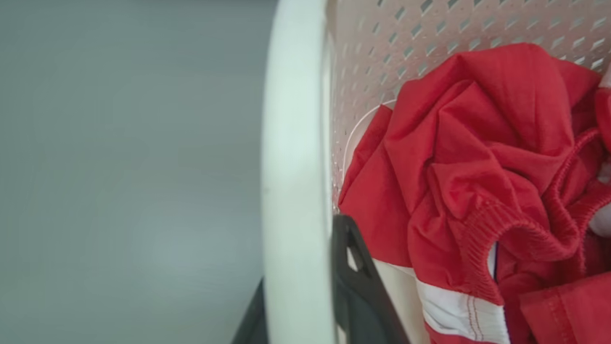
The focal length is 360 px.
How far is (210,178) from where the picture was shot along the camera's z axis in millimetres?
249

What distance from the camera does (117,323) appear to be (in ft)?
0.729

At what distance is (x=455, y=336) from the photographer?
142 mm

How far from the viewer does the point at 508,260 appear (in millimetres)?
156

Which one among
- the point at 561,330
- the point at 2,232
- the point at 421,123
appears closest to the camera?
the point at 561,330

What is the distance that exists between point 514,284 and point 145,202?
22.5cm

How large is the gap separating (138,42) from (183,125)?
69mm

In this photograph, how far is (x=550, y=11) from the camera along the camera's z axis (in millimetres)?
175

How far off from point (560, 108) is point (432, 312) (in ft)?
0.350

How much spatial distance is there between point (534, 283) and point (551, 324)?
0.092 ft

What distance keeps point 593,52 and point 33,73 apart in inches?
13.81

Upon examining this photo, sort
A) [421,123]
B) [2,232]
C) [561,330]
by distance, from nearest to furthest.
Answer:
[561,330] < [421,123] < [2,232]

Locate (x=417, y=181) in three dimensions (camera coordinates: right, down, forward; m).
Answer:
(0.051, 0.005, 0.162)

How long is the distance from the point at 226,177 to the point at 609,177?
221mm

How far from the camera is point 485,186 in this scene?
0.147 meters

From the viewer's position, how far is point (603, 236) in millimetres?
165

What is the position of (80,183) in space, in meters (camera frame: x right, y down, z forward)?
(-0.151, 0.008, 0.241)

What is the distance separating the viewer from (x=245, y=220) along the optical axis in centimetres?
24.5

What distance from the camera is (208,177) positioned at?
0.249 m

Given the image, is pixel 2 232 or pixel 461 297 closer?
pixel 461 297

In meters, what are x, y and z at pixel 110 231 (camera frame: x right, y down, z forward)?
(-0.130, 0.040, 0.236)

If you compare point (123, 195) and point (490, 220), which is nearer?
point (490, 220)
